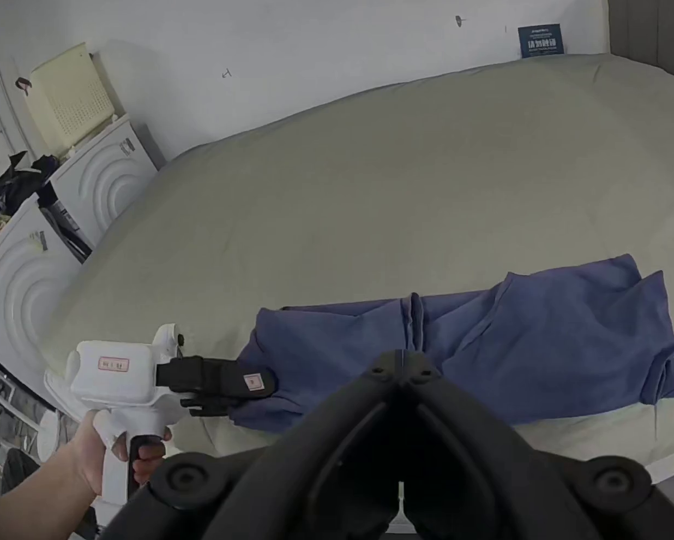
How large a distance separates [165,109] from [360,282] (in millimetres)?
1530

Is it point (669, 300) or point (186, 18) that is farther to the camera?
point (186, 18)

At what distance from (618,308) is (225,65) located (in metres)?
1.475

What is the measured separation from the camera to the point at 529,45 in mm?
769

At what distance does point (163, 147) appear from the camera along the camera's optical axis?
1.498m

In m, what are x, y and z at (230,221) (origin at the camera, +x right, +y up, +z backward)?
(-0.240, 0.099, -0.669)

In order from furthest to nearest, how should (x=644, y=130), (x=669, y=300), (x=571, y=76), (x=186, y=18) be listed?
(x=186, y=18)
(x=571, y=76)
(x=644, y=130)
(x=669, y=300)

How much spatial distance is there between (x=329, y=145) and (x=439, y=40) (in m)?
0.634

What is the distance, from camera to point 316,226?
0.523 m

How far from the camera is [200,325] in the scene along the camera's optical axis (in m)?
0.474

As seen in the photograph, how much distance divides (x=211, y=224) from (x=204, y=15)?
38.97 inches

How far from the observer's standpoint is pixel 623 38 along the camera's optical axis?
486 millimetres

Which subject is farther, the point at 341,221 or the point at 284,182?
the point at 284,182

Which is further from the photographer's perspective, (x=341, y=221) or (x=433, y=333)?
(x=341, y=221)

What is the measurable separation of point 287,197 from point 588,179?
0.559m

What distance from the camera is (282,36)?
97.0cm

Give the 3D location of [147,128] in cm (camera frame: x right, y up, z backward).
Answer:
(-109.5, 70.8, -142.1)

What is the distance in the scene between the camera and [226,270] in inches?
21.44

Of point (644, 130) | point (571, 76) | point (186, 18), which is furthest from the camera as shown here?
point (186, 18)

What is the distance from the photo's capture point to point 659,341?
14.7 centimetres

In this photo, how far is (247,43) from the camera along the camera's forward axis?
39.75 inches

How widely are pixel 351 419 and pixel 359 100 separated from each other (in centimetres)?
110.3

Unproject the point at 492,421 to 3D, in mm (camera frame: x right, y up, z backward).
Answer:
(36, -39, -65)
